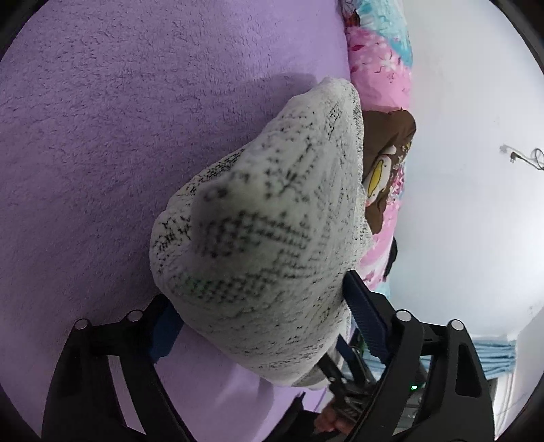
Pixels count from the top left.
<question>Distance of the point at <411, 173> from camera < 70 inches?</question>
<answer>yes</answer>
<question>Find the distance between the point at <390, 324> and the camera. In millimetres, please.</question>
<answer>65 millimetres</answer>
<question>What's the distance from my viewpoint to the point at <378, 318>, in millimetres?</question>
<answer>69 millimetres</answer>
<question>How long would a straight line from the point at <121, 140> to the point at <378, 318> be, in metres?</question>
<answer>0.135 metres</answer>
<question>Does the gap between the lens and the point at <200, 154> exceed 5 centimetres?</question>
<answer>yes</answer>
